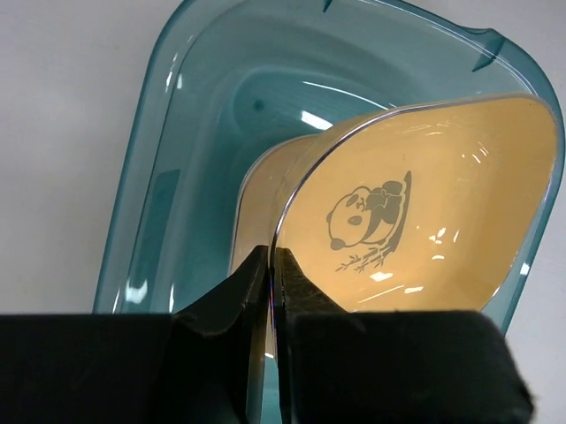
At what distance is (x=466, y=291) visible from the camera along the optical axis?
203 mm

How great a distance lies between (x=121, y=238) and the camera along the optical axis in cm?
17.7

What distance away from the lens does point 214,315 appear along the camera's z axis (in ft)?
0.249

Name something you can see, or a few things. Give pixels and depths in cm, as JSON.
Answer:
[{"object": "yellow plate", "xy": [461, 159], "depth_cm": 18.4}, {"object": "small panda", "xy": [367, 212], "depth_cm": 17.9}]

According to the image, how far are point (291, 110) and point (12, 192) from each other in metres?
0.203

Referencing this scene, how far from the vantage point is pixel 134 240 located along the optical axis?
0.181 metres

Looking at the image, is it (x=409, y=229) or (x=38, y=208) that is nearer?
(x=409, y=229)

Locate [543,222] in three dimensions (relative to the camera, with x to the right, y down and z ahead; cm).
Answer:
(23.9, 0.5, 31.7)

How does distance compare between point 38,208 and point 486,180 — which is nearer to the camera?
point 486,180

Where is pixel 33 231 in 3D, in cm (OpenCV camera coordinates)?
(-17.8, 1.1, 24.2)

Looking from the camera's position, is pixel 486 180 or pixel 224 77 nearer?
pixel 486 180

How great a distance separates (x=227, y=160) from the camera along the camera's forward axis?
256 mm

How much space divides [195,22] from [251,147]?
10.3cm

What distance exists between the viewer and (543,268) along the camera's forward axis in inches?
12.91

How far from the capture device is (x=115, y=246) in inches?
6.95

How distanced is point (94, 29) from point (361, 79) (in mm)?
188

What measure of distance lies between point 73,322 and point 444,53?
1.024 ft

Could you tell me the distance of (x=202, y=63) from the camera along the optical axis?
0.240 meters
